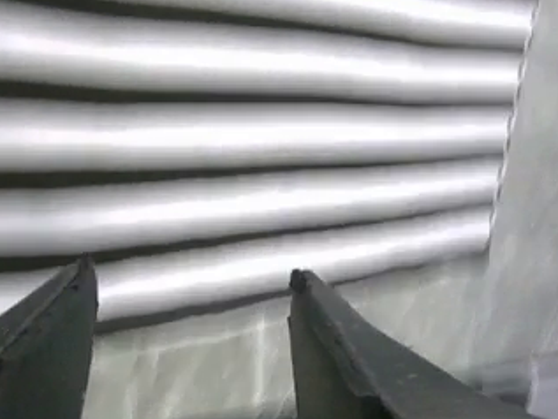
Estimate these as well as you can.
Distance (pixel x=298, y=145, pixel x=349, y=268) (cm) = 10
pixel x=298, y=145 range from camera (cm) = 38
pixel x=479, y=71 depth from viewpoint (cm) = 47
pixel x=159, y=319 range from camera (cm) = 36
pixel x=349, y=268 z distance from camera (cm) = 44
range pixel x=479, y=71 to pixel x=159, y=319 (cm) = 27
